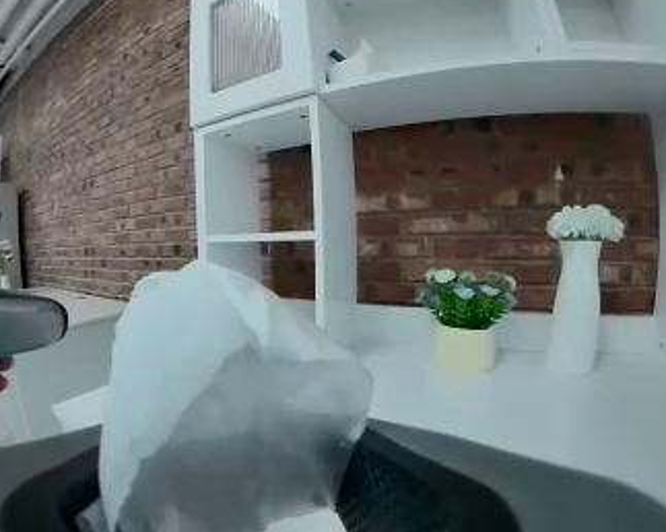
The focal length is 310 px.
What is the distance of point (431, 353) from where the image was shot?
0.63 meters

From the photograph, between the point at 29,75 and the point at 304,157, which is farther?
the point at 29,75

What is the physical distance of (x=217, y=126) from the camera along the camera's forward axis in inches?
22.96

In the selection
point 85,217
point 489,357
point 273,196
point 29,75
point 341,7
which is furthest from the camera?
point 29,75

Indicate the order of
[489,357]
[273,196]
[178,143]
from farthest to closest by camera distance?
1. [178,143]
2. [273,196]
3. [489,357]

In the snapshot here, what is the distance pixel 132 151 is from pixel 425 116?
3.719ft

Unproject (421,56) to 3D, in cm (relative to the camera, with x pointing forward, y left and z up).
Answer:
(66.2, -22.7, 48.5)

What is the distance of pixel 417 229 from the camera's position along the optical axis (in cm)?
78.0

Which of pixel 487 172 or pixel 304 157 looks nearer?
pixel 487 172

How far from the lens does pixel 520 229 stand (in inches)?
27.75

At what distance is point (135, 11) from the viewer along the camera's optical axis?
1.02 metres

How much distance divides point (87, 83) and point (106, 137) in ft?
1.44

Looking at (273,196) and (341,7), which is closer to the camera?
(341,7)

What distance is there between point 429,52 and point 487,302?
565mm

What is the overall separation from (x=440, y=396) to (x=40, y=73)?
2.88 meters

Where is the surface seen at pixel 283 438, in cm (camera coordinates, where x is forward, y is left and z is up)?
(7.0, 1.1, -4.2)

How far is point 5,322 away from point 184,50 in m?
1.27

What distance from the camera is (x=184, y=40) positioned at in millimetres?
943

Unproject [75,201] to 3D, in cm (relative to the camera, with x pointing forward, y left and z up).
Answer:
(127.0, 134.8, 35.5)

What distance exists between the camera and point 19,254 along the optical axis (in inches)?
59.62

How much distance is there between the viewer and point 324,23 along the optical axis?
0.56 metres

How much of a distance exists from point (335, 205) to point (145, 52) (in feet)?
3.95

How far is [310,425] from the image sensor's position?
73 millimetres
